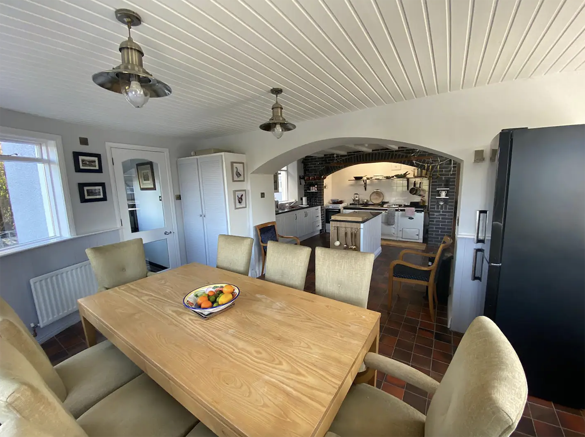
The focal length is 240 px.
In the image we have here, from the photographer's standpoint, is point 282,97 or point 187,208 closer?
point 282,97

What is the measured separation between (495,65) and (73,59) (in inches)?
106

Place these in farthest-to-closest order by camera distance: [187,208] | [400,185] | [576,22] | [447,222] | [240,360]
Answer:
[400,185] > [447,222] > [187,208] > [576,22] > [240,360]

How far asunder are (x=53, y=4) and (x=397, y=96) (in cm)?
236

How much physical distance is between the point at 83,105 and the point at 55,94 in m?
0.28

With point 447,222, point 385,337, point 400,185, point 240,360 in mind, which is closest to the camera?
point 240,360

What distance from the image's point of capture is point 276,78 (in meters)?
1.79

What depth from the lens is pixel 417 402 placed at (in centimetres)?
167

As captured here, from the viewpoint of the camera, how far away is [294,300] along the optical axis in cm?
153

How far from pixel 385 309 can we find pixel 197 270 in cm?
210

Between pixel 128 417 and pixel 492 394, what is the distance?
134cm

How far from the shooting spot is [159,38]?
1.27m

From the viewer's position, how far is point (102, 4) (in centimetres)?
102

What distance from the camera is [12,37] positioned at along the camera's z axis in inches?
47.5

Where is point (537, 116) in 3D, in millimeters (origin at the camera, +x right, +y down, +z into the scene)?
(1917, -799, 1914)

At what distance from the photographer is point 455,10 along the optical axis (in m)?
1.15

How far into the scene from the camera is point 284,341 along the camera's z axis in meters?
1.15

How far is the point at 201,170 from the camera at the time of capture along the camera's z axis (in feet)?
11.6

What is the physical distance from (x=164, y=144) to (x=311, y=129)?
7.36 ft

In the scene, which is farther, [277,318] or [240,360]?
[277,318]

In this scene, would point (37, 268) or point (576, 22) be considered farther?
point (37, 268)

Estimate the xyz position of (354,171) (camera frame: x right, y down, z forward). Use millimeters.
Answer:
(1784, -1348, 7008)

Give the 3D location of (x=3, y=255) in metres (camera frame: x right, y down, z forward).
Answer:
(-2.51, 0.32, 2.12)
